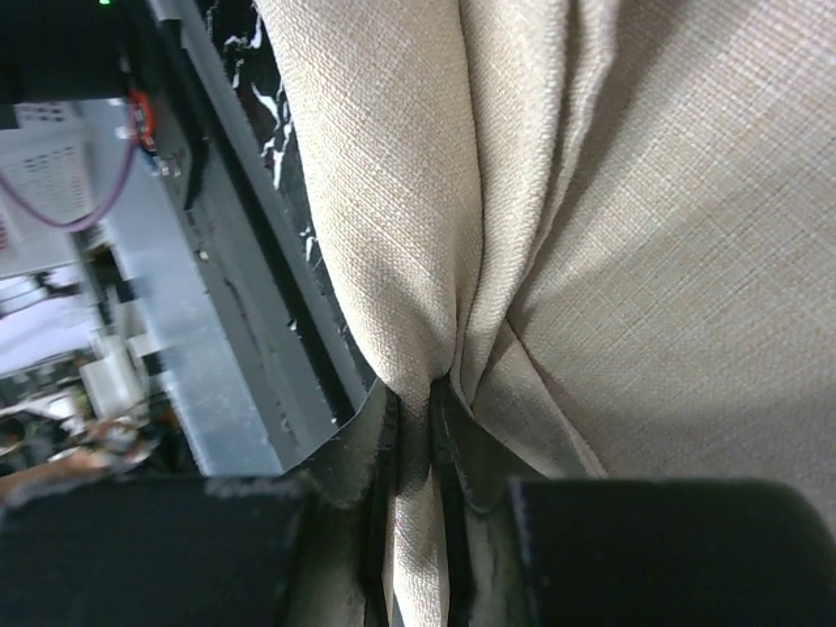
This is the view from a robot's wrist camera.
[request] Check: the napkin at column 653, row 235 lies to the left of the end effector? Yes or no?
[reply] No
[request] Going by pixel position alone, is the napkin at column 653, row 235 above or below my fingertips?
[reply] Above
